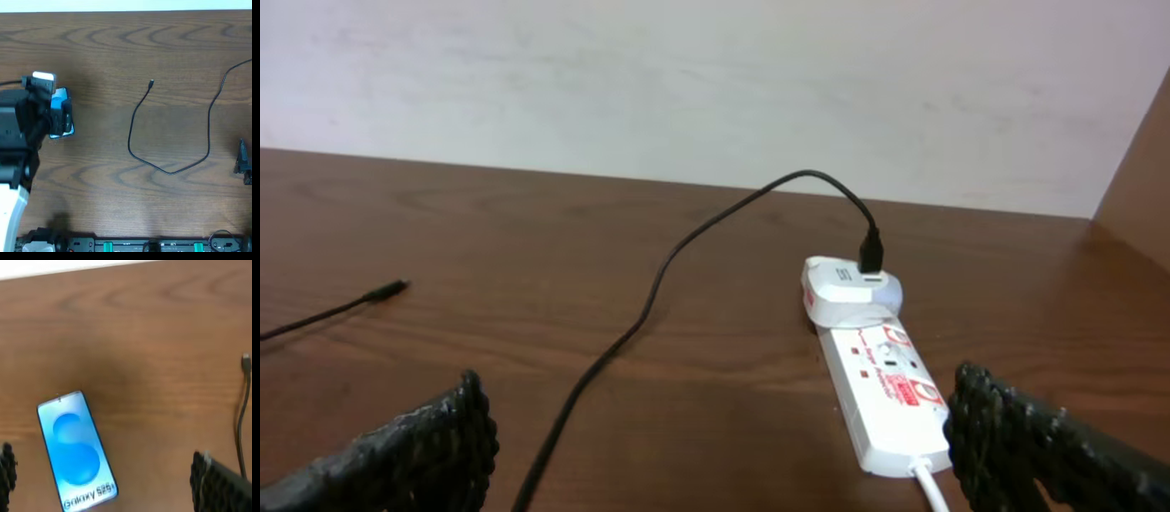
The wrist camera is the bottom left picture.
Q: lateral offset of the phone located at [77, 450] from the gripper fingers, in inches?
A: 1.5 in to the left
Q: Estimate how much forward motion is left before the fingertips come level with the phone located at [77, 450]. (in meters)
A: around 0.168 m
